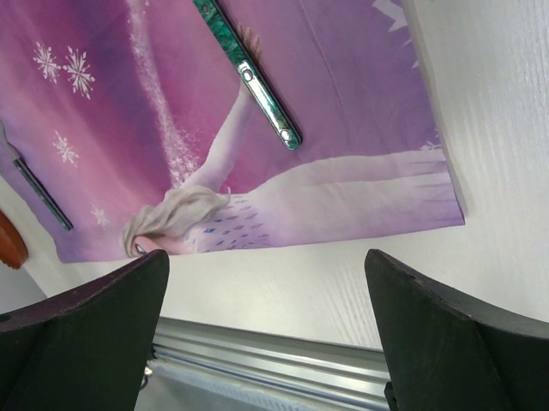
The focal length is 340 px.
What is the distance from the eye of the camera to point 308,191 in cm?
24.8

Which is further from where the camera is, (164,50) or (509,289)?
(164,50)

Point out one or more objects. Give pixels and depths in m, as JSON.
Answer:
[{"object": "thin dark utensil", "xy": [39, 193], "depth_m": 0.465}]

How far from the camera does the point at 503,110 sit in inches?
6.66

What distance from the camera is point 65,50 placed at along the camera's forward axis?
296mm

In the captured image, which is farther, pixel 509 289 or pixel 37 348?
pixel 509 289

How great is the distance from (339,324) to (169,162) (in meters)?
0.219

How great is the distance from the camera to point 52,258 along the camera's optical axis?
0.591 m

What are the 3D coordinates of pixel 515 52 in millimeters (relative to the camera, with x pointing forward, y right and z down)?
(156, 113, -73)

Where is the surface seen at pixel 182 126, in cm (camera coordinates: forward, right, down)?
(27.5, -7.5, -6.7)

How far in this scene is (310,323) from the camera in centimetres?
33.7

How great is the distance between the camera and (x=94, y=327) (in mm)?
86

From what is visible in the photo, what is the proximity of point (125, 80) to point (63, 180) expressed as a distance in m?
0.213

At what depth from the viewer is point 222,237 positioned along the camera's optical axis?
31.8cm

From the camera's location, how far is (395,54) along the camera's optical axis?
0.177 meters

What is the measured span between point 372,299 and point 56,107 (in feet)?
1.189

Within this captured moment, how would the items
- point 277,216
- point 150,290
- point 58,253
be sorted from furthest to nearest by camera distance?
1. point 58,253
2. point 277,216
3. point 150,290

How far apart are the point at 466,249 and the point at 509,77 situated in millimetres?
107
